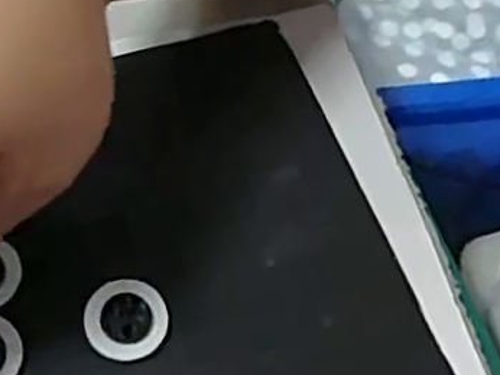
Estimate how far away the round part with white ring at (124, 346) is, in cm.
29.1
